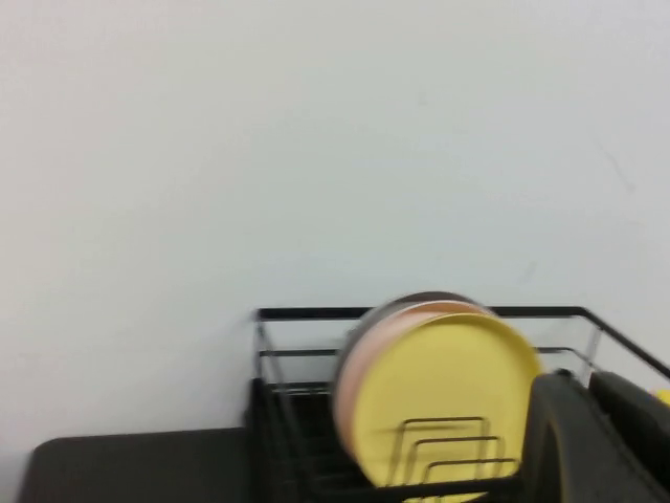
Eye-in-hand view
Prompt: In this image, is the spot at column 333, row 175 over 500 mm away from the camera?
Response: yes

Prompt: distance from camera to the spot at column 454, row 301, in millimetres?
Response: Somewhere near 621 mm.

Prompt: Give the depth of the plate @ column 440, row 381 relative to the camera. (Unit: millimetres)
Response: 625 mm or so.

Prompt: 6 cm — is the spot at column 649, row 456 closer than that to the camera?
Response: no

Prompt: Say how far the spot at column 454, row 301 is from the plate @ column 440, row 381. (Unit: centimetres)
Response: Roughly 8.1 cm.

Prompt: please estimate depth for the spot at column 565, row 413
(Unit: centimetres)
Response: Roughly 9.4 cm from the viewpoint.

